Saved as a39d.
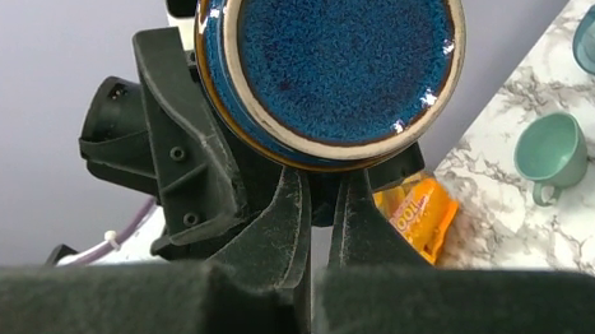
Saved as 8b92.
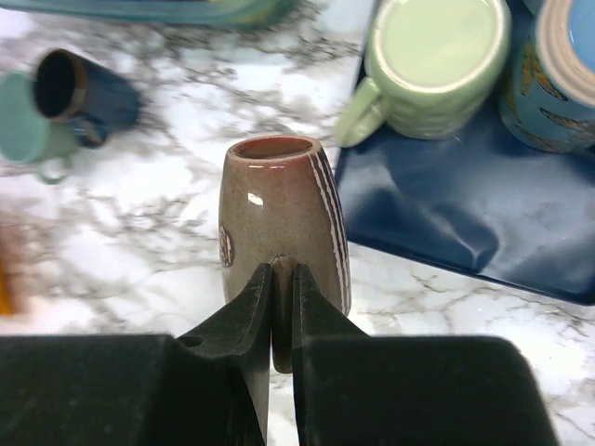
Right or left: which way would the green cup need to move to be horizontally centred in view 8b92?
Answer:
Right.
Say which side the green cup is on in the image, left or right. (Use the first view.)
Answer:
Right.
